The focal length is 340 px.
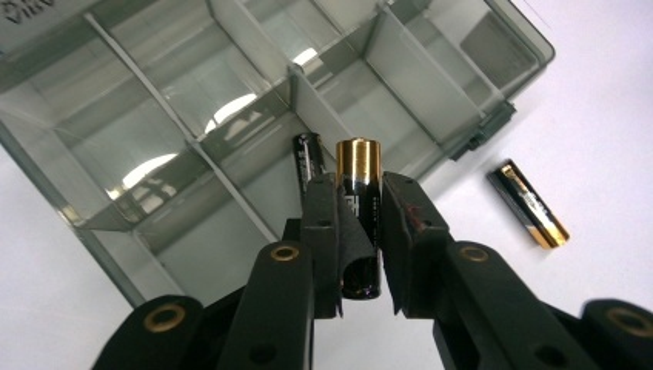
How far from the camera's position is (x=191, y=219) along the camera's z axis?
0.155 metres

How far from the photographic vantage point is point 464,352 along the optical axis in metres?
0.061

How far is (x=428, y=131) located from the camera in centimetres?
17.6

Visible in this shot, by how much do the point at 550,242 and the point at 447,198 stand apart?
0.177ft

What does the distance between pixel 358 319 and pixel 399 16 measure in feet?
0.498

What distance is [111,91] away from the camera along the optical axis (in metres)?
0.160

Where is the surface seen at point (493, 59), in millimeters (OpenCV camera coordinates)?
(86, -65, 171)

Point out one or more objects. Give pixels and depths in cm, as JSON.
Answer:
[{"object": "loose battery", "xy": [530, 204], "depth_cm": 16.4}]

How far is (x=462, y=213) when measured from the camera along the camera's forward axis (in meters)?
0.173

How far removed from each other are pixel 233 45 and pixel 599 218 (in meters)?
0.218

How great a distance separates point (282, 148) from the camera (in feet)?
0.545

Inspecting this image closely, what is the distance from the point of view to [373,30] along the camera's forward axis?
0.153m

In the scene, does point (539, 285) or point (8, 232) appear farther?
point (539, 285)

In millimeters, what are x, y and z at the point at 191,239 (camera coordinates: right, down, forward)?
(-63, 25, 154)

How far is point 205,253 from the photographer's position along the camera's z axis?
0.154m

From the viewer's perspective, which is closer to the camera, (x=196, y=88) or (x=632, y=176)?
(x=196, y=88)

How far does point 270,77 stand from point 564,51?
0.175 metres

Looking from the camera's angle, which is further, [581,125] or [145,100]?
[581,125]
